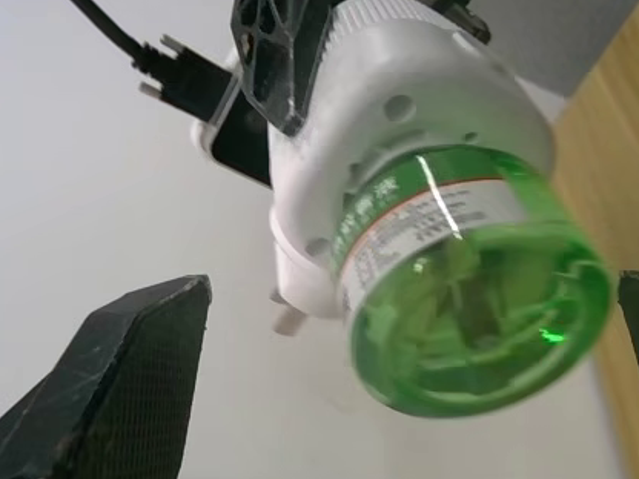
[request] nearer the camera? pixel (x=601, y=62) or pixel (x=149, y=427)
[reply] Pixel (x=149, y=427)
[request] What's the depth to pixel (x=142, y=435)? Roughly is fine.
[reply] 0.07 metres
[request] Camera-to-pixel (x=493, y=343) range? Roughly is fine.
[reply] 0.10 metres
[request] depth from camera for pixel (x=495, y=238)
Roughly is fine.
[reply] 0.09 metres
[request] How far are pixel (x=601, y=62) and pixel (x=149, y=427) from each other? Roughly is fine.
[reply] 0.61 metres
[request] Which is nearest the camera out of pixel (x=303, y=142) and pixel (x=143, y=415)?
[reply] Pixel (x=143, y=415)
[request] How far apart, point to point, are pixel (x=142, y=435) and pixel (x=303, y=142)? Roughly is fine.
[reply] 0.06 metres
